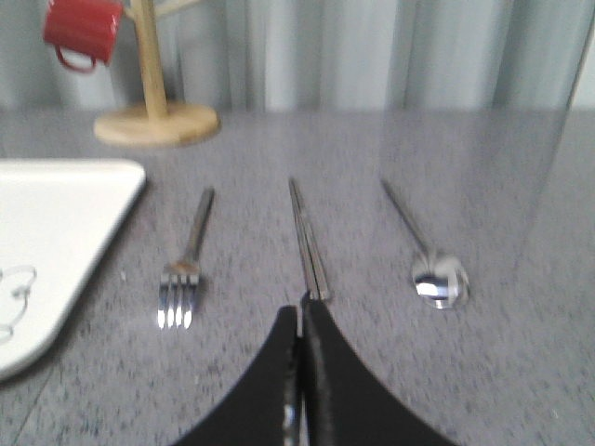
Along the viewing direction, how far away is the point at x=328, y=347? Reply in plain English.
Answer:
Around 89 millimetres.
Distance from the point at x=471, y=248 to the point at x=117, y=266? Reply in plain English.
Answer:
I get 260 millimetres.
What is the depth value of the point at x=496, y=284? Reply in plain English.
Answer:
Close to 311 millimetres.
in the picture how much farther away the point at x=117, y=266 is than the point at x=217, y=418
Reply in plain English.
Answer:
Depth difference is 255 millimetres.
